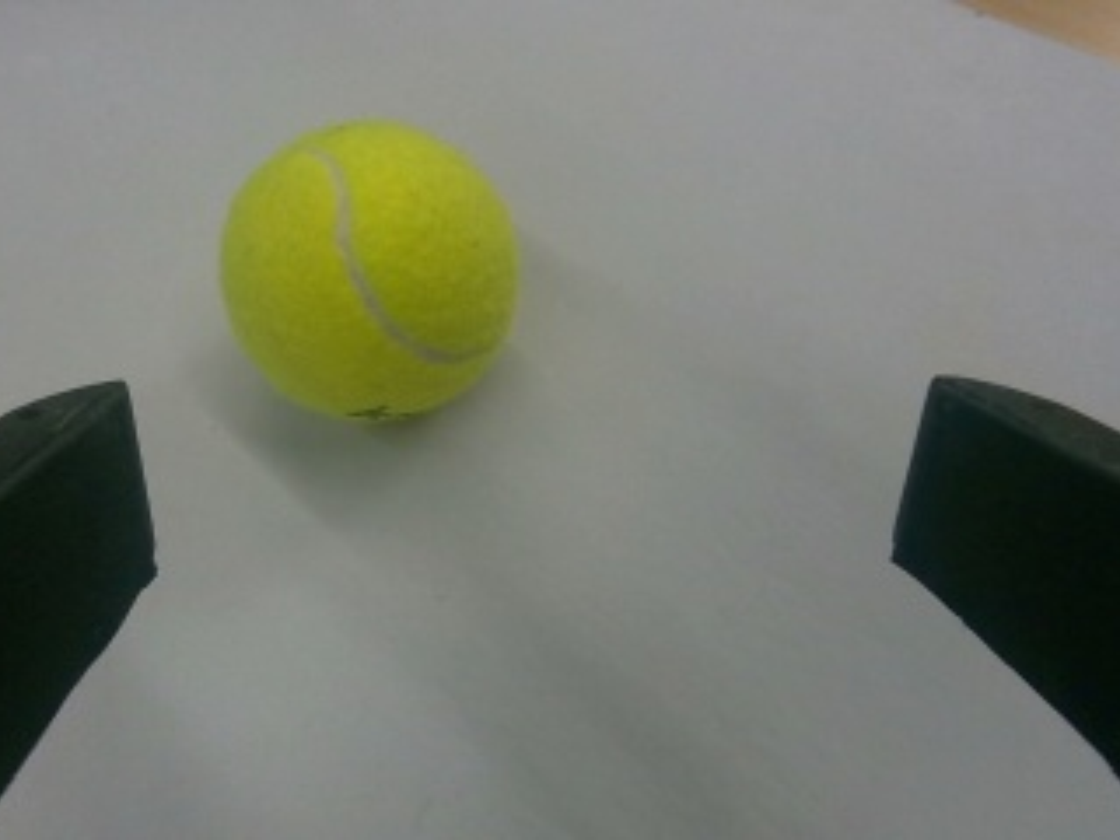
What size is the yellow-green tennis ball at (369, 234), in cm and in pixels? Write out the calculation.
Actual span: about 6.1 cm
Opposite edges: (369, 124), (369, 418)
Apparent span = 418 - 124 = 294 px
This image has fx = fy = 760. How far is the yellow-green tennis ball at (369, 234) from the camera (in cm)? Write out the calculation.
Distance from the camera = focal length * actual span / apparent span = 760 * 6.1 / 294 = 15.8 cm
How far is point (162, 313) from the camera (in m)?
0.211
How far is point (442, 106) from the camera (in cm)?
25.6
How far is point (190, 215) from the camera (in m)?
0.230
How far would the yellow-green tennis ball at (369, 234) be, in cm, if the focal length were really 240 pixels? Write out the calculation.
Distance from the camera = focal length * actual span / apparent span = 240 * 6.1 / 294 = 5.0 cm
